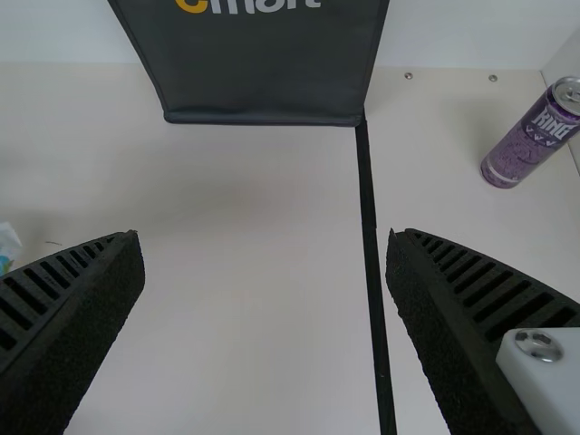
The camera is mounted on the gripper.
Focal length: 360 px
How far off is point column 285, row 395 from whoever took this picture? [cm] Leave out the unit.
38.9

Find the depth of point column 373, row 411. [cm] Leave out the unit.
38.3

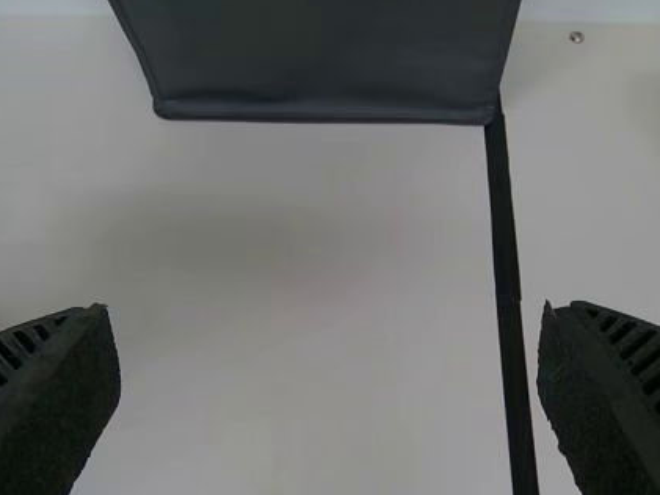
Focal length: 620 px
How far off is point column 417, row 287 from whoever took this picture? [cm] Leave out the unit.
47.2

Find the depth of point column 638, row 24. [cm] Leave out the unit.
59.1

